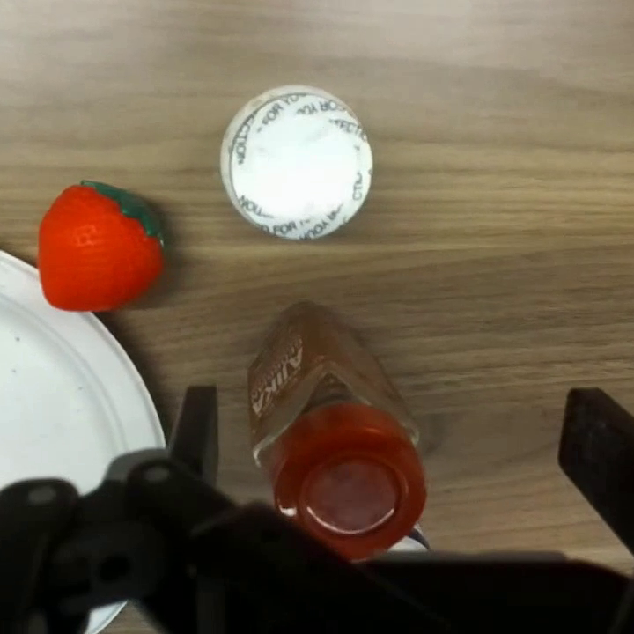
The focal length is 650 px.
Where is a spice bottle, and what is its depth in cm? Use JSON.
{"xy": [335, 432], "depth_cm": 17.6}
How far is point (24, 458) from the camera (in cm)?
28.9
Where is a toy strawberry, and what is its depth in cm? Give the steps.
Pixel: (101, 232)
Edges: (98, 311), (103, 184)
Span in pixels = √((103 − 98)² + (311 − 184)²) = 127 px
Actual span ≈ 4.5 cm
Depth = focal length × actual span / span in pixels = 650 × 4.5 / 127 = 23.0 cm
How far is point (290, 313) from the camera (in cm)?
27.2
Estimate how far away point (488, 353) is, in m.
0.285
